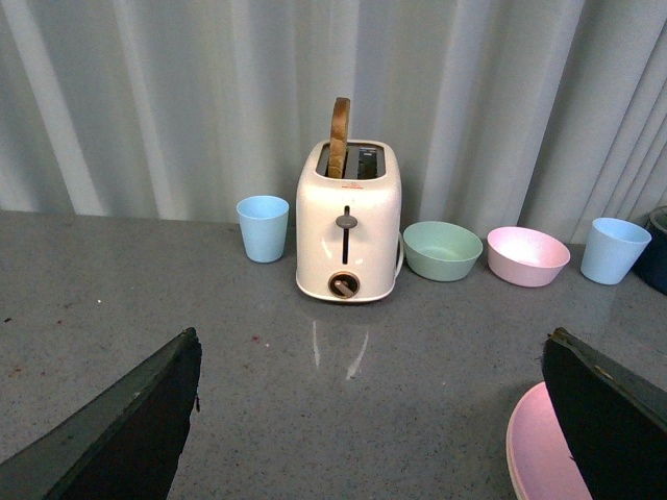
Can you see whether point (236, 111) or point (340, 330) is farther from the camera? Tell me briefly.
Out of point (236, 111) and point (340, 330), the one further from the camera is point (236, 111).

Can you see whether point (364, 379) or point (175, 215) is farther from the camera? Tell me briefly.
Out of point (364, 379) and point (175, 215), the one further from the camera is point (175, 215).

How much distance separates the camera from point (483, 157)? Tell me briefly.
In this image, the depth of point (483, 157) is roughly 26.5 in.

Quick sanity check: point (520, 148) more than 50 in out from the camera?
No.

distance camera point (96, 65)
Tell me briefly.
Point (96, 65) is at a depth of 25.2 in.

